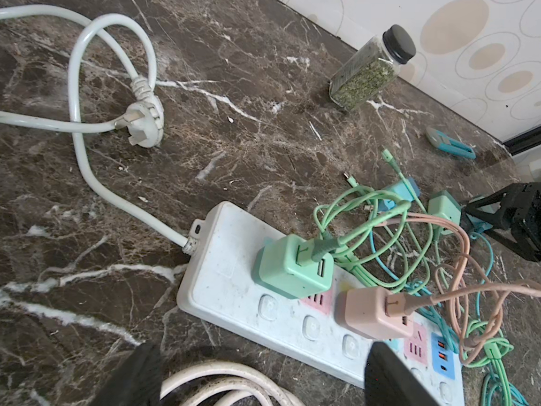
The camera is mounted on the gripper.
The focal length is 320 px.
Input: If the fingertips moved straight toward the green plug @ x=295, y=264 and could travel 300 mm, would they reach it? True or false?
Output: True.
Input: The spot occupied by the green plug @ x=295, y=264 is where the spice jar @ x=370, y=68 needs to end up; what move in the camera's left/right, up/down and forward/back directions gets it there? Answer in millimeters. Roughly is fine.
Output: Left by 110 mm, down by 177 mm and back by 177 mm.
